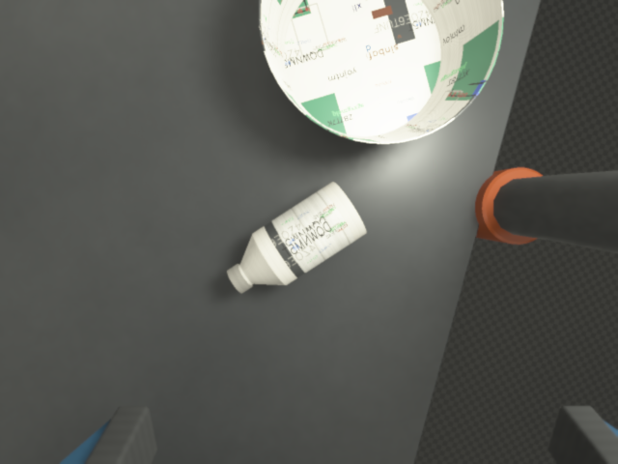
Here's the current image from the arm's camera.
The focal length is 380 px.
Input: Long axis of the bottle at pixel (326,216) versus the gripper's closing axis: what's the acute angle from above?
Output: Around 33 deg
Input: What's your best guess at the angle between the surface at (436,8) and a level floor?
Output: Around 75 deg
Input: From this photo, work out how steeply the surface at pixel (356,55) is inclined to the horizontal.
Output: Around 0 deg
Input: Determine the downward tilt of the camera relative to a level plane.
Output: Around 85 deg
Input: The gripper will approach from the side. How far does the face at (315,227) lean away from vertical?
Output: Around 81 deg
